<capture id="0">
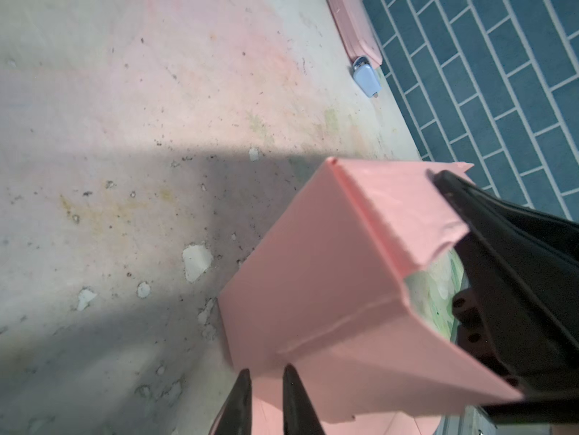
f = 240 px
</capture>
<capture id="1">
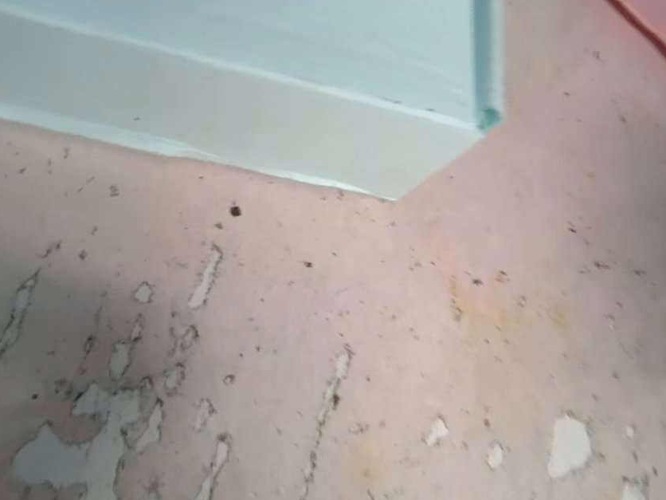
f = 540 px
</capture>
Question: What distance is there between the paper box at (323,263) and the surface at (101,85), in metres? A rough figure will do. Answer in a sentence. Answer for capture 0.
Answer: The Euclidean distance from the paper box at (323,263) to the surface at (101,85) measures 0.15 m.

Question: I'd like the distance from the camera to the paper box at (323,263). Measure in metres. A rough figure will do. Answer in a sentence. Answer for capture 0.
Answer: The camera sees the paper box at (323,263) at a depth of 0.08 m.

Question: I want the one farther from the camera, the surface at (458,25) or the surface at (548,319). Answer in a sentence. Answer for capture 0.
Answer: Comparing the surface at (548,319) and the surface at (458,25), the more distant object is the surface at (458,25).

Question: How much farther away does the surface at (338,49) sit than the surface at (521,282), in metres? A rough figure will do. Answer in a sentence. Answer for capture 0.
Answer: The surface at (338,49) is farther from the camera than the surface at (521,282) by 0.35 m.

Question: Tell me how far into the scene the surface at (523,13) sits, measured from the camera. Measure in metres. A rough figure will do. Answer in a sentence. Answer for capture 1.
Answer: The camera sees the surface at (523,13) at a depth of 0.21 m.

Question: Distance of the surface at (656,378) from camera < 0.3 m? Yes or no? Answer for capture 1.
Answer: yes

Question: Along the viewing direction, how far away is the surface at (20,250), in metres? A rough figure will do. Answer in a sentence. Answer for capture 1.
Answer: The range from the camera to the surface at (20,250) is 0.12 m.

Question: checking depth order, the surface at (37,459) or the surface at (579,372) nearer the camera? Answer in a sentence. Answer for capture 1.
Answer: In the depth comparison of the surface at (37,459) and the surface at (579,372), the closer one is the surface at (37,459).

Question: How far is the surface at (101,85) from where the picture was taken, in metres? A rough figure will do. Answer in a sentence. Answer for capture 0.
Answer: From where the picture was taken, the surface at (101,85) is about 0.13 m away.

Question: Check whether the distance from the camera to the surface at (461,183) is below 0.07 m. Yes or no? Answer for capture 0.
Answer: no

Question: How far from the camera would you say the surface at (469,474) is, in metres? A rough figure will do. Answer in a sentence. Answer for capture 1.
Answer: In camera coordinates, the surface at (469,474) has a depth of 0.17 m.

